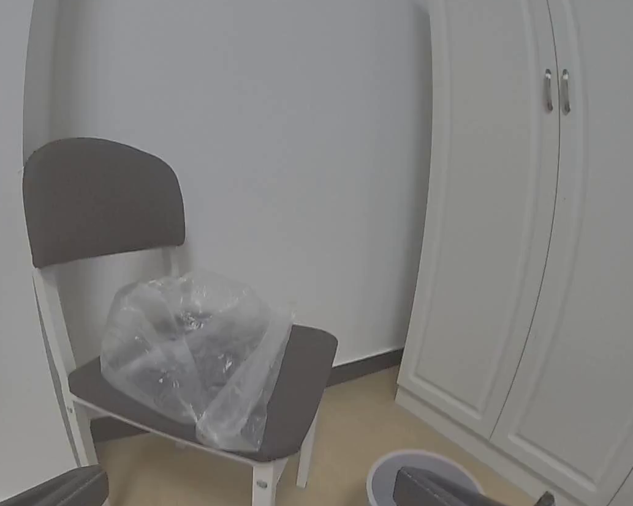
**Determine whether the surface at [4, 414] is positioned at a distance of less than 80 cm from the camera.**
Yes.

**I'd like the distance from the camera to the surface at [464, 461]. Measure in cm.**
83.8 cm.

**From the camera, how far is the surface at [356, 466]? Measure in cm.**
78.6 cm.

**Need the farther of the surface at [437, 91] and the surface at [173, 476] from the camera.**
The surface at [437, 91].

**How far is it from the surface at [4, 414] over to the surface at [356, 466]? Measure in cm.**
89.1 cm.

